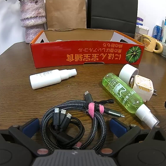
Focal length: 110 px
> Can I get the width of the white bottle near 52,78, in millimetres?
About 29 mm
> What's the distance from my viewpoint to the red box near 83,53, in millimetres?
About 267 mm
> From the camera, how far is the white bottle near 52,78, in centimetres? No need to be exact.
About 21 cm
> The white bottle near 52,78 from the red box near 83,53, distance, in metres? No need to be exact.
About 0.11 m
